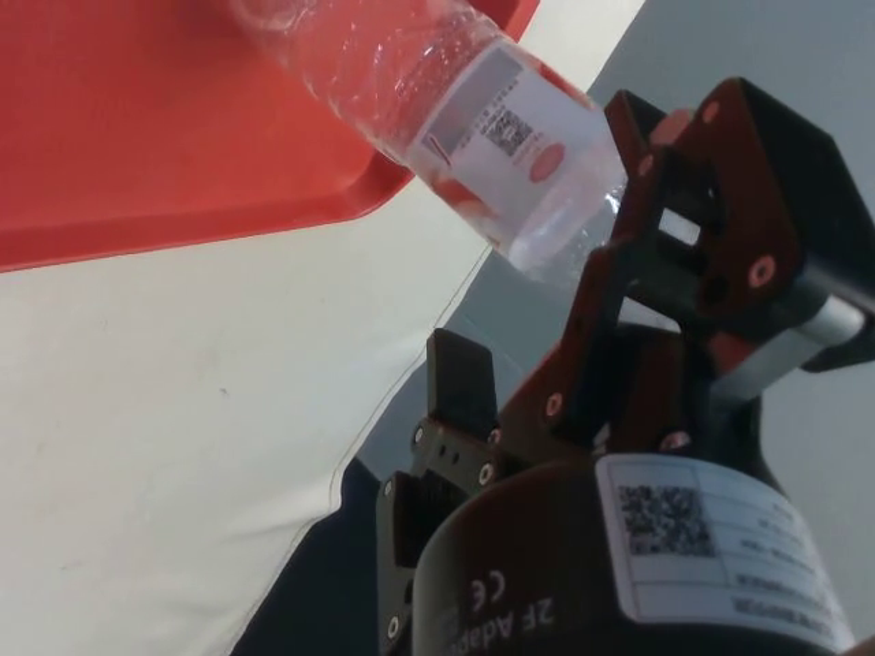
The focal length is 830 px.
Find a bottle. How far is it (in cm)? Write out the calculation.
Position in the image: (512, 144)
Edges: (390, 156), (498, 29)
Span in pixels = √((498 − 390)² + (156 − 29)²) = 167 px
Physical span ≈ 5.5 cm
Depth = focal length × physical span ÷ span in pixels = 830 × 5.5 ÷ 167 = 27.3 cm
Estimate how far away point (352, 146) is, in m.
0.457
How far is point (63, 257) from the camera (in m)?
0.331
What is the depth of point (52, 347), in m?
0.395
